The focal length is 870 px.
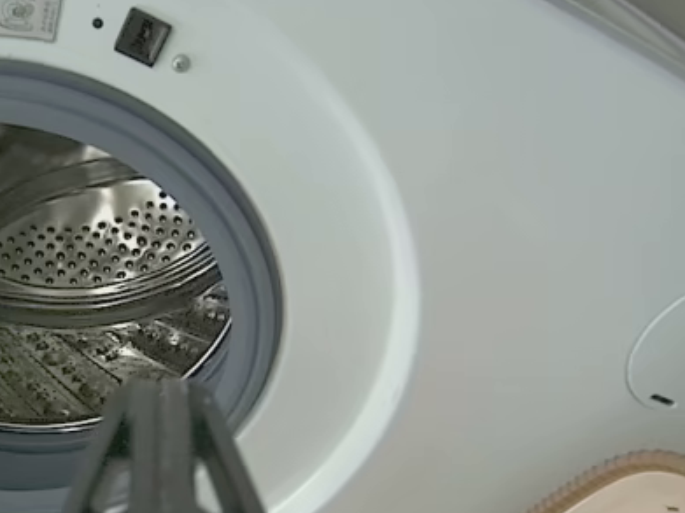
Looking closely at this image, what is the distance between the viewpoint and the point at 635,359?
0.57 meters

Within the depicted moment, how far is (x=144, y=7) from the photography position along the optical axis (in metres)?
0.41

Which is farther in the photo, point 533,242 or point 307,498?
point 307,498

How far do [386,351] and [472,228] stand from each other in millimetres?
99

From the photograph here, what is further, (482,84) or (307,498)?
(307,498)

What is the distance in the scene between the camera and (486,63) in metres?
0.44

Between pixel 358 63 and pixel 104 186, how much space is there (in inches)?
19.59

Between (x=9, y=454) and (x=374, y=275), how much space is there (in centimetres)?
31.2

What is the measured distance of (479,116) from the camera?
0.46m

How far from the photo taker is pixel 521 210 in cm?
49.2

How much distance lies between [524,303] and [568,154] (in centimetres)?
9.2

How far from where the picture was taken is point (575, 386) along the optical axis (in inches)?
22.55

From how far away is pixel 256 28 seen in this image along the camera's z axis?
1.366 feet

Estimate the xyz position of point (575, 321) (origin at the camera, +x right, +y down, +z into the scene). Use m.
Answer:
(0.131, 0.039, 0.542)

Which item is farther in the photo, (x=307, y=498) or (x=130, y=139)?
(x=307, y=498)

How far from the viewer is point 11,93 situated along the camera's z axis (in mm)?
417

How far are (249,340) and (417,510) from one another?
0.624 ft

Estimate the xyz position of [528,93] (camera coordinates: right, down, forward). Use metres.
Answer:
(0.085, -0.077, 0.455)

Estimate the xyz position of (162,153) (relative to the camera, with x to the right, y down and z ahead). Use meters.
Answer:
(-0.094, -0.055, 0.449)

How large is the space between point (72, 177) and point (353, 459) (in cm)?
44.6

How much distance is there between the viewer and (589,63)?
1.487 feet
